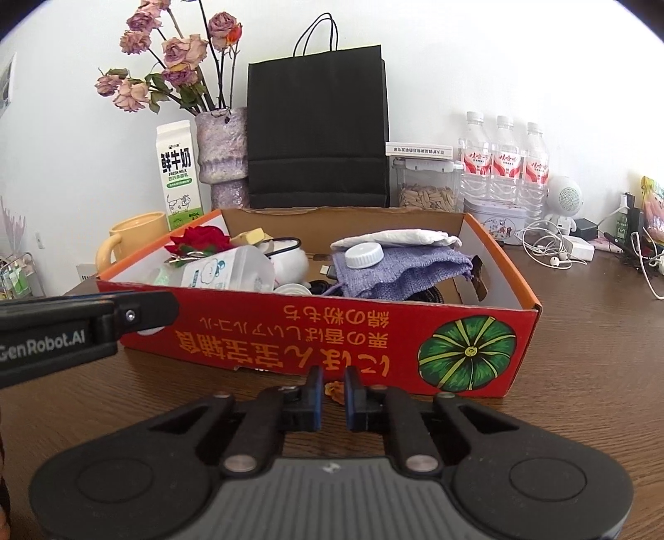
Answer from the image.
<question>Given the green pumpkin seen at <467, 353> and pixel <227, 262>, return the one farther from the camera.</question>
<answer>Pixel <227, 262>.</answer>
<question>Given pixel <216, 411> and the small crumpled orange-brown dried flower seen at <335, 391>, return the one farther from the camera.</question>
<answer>The small crumpled orange-brown dried flower seen at <335, 391>.</answer>
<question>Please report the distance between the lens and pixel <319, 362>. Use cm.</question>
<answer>Roughly 19.0 centimetres.</answer>
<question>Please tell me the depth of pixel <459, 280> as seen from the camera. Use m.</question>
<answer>Roughly 0.309 metres.</answer>
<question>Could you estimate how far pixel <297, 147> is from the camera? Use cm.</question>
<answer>Roughly 49.0 centimetres.</answer>
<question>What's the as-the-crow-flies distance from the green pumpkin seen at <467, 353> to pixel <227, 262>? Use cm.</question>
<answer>Roughly 16.8 centimetres.</answer>
